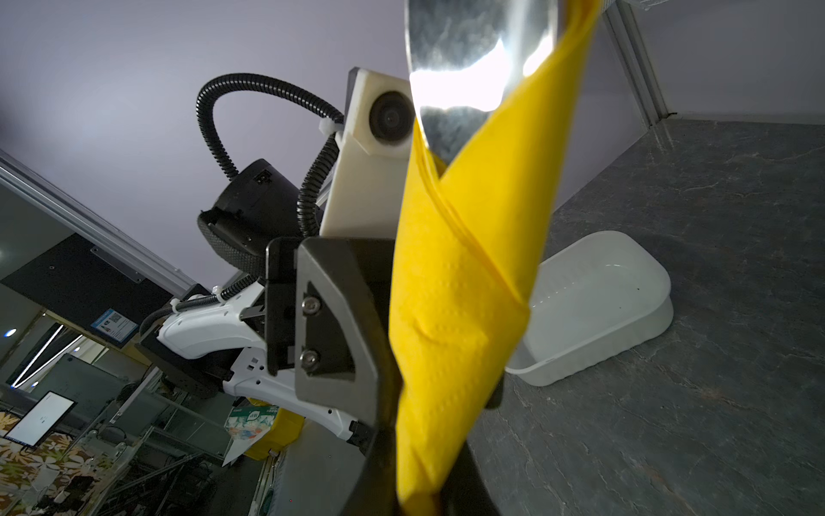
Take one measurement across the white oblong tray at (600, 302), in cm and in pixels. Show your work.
Actual span ≈ 16.5 cm
Edge pixels: (556, 254), (604, 359)
Span in the image = √((604 − 556)² + (359 − 254)²) = 115 px
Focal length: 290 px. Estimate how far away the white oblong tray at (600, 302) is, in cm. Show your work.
Depth = focal length × actual span / span in the image = 290 × 16.5 / 115 = 41.6 cm
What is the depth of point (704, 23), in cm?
46.8
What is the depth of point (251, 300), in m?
0.293
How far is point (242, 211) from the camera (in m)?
0.188
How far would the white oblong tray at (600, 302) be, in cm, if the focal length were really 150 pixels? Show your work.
Depth = focal length × actual span / span in the image = 150 × 16.5 / 115 = 21.5 cm
